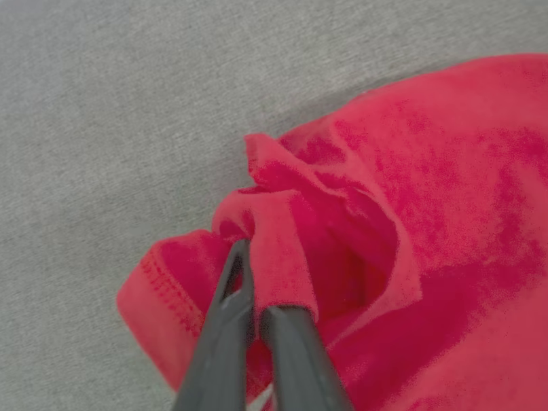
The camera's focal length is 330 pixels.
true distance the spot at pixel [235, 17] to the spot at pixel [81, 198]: 13.7 centimetres
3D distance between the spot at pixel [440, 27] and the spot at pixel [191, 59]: 13.2 centimetres
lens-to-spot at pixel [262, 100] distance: 17.6 centimetres
